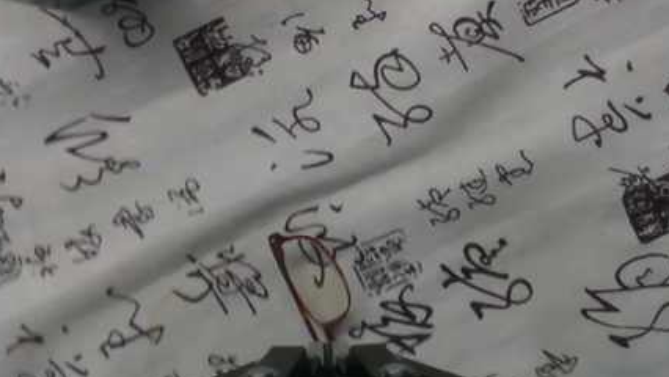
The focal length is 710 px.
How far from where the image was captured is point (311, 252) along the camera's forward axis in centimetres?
36.2

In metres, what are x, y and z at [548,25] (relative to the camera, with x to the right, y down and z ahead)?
(0.103, -0.078, 0.337)

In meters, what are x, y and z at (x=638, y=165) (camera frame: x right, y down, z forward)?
(0.148, -0.011, 0.345)

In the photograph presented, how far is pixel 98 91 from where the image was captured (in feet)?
1.158

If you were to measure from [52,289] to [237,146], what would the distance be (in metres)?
0.121

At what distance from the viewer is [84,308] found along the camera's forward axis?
1.214 feet

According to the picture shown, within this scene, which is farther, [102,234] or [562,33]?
[102,234]

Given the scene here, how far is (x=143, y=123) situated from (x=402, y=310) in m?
0.161

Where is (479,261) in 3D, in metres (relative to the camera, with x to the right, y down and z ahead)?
(0.073, 0.037, 0.358)

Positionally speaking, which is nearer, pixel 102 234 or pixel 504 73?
pixel 504 73

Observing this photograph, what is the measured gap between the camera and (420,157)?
1.146 ft

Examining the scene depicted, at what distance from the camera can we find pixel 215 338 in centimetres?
37.1

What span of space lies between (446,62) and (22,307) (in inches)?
9.79

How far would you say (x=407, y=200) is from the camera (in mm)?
354

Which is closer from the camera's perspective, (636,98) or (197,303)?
(636,98)

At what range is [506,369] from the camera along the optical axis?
0.366 m

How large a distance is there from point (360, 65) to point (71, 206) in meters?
0.163

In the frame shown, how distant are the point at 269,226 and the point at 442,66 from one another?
117 millimetres

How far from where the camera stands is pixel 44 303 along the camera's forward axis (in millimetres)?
370

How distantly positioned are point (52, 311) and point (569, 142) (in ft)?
0.900

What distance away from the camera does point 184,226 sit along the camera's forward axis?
361 mm
